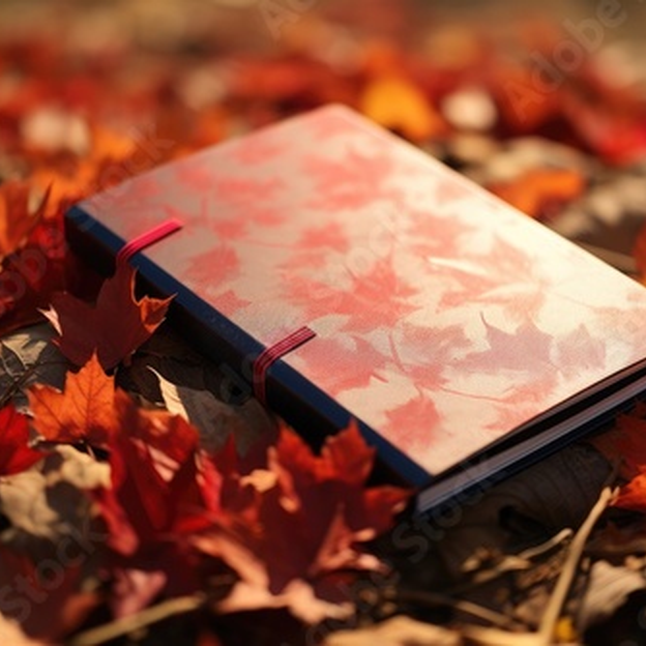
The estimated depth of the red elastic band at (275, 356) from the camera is 0.548 m.
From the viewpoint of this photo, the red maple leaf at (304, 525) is 0.505 m away.
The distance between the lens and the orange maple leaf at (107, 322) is 0.568 m.
